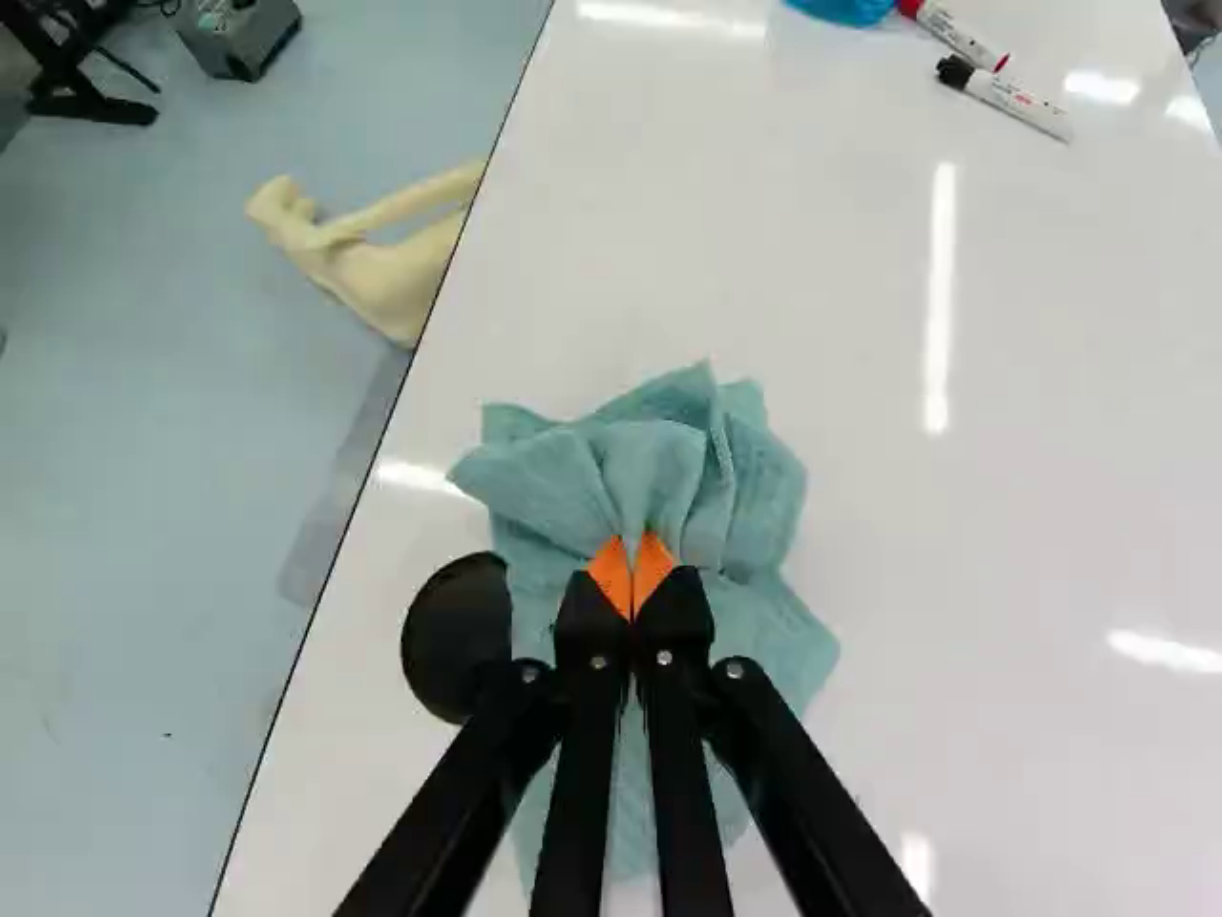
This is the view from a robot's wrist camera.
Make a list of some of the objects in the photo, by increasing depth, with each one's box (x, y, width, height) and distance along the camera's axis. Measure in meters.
- black round object: [401, 552, 111, 172], 0.248 m
- whiteboard marker: [938, 55, 135, 88], 0.370 m
- beige plastic chair: [244, 160, 243, 188], 0.981 m

